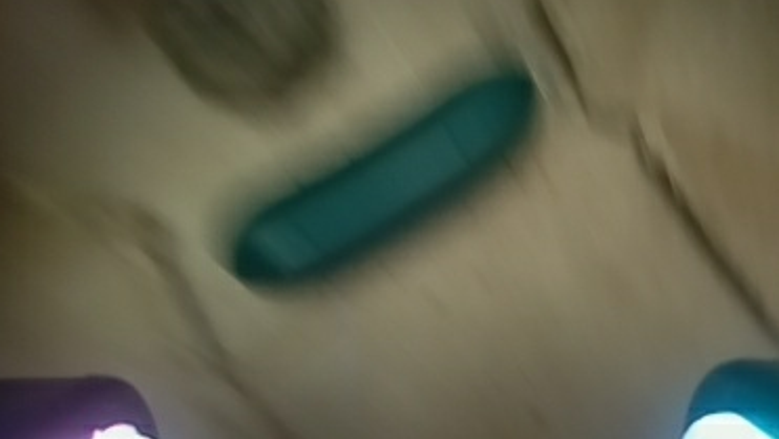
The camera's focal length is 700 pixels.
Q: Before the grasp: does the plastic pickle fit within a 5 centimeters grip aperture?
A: yes
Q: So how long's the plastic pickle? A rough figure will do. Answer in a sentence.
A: The longest measurement of the plastic pickle is around 8 centimeters.
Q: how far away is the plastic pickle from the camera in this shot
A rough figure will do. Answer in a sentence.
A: The distance from the camera to the plastic pickle comes out to 15 centimeters.
